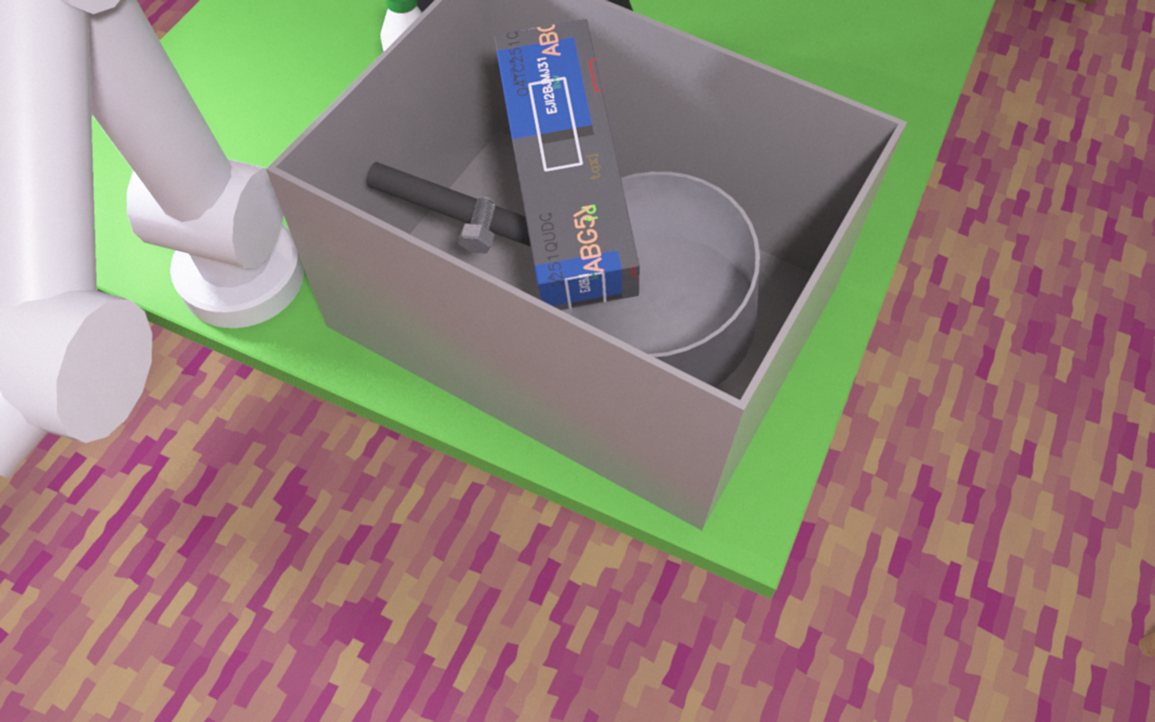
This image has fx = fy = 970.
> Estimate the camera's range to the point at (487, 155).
1032 mm.
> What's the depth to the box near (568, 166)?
730 mm.
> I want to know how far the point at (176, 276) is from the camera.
907 mm.
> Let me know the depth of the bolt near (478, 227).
767 mm.
